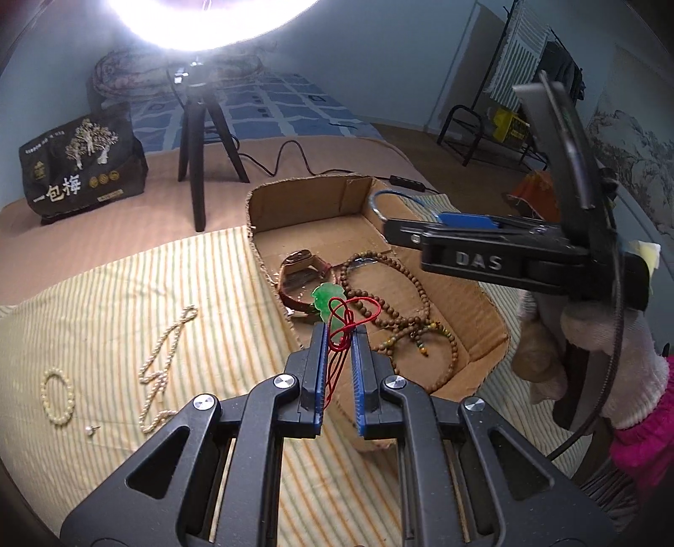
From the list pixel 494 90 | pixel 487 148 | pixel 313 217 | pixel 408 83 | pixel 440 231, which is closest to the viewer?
pixel 440 231

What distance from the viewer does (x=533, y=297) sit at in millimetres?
127

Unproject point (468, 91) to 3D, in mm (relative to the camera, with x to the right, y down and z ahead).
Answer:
(1094, -1467, 1614)

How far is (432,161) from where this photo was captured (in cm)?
145.4

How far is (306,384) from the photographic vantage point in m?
0.080

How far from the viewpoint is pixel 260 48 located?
2.285 ft

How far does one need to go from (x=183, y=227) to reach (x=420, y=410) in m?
0.325

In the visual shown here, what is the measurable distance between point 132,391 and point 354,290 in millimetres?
241

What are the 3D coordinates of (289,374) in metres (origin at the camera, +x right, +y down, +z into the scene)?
(-0.017, 0.037, 0.083)

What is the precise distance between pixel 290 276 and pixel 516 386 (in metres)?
0.295

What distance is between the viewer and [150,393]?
15.5cm

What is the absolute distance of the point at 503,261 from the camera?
0.318 ft

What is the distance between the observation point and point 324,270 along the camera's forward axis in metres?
0.257

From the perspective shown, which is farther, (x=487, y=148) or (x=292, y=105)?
(x=487, y=148)

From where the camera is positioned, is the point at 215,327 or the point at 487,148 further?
the point at 487,148

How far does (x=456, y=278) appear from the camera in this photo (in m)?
0.253

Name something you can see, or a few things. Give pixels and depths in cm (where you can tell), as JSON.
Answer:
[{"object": "red cord", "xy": [352, 314]}, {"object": "cardboard box", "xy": [295, 202], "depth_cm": 29.3}, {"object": "pearl bracelet", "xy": [57, 396]}, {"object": "pearl necklace", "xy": [164, 366]}, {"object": "striped cloth", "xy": [127, 303], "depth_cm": 19.9}, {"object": "brown leather watch", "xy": [300, 265], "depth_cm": 25.0}]

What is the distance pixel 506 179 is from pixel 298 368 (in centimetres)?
226.9
